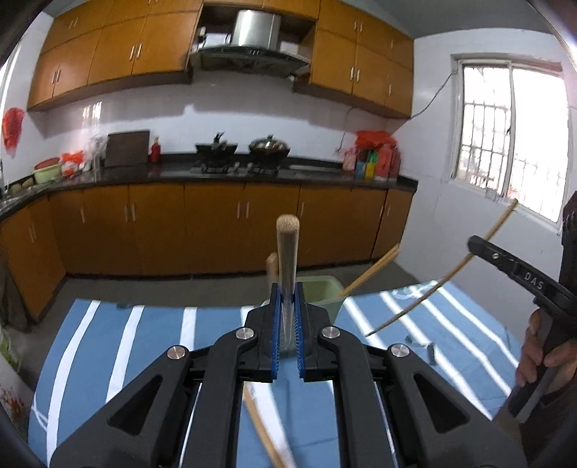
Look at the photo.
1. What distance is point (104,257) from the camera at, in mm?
1204 mm
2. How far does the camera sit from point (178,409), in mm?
42 mm
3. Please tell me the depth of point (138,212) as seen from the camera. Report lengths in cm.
119.6 cm
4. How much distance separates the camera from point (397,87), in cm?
159.8 cm
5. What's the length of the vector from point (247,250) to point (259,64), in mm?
1436 mm
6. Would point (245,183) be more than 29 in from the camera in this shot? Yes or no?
yes
